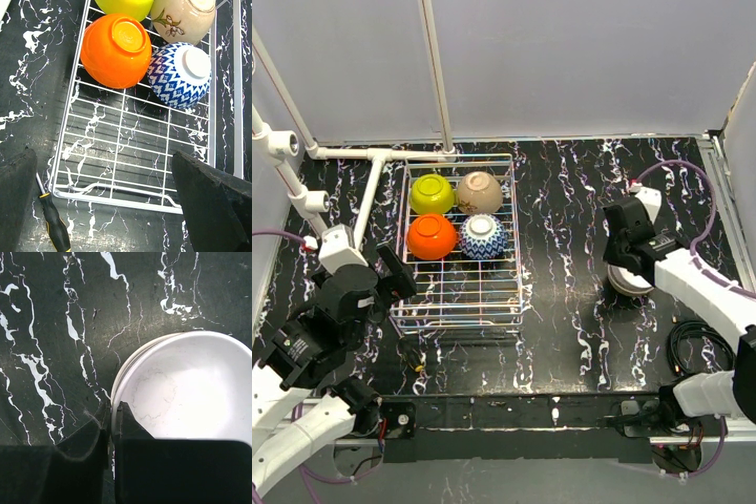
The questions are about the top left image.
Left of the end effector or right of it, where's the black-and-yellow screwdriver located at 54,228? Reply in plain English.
The black-and-yellow screwdriver located at 54,228? left.
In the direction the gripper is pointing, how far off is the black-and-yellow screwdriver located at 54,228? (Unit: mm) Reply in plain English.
About 9 mm.
